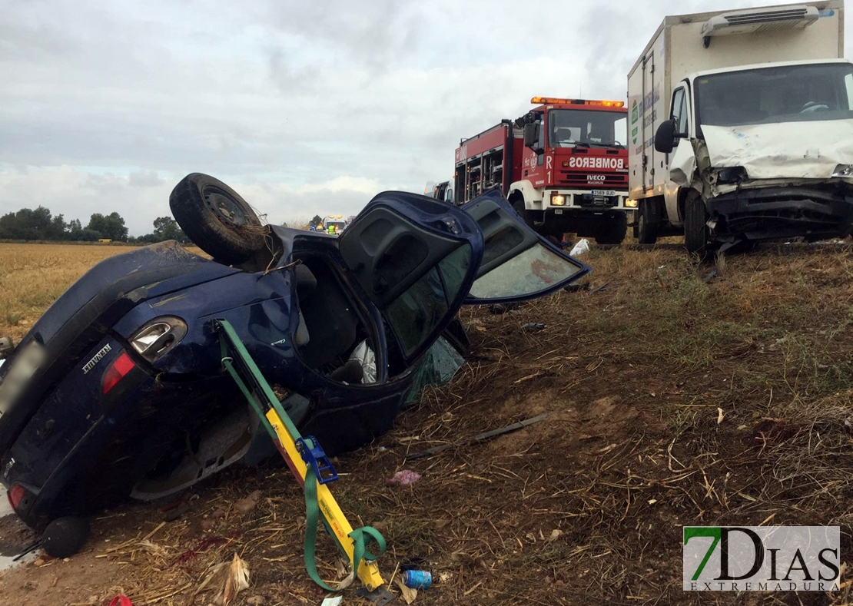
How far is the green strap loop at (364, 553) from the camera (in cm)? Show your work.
Edges: (355, 528), (355, 572)
Real span ≈ 14.7 cm
Apparent span = 572 - 528 = 44 px
Focal length ≈ 670 px
Depth = focal length · real span / apparent span = 670 · 14.7 / 44 = 223.8 cm
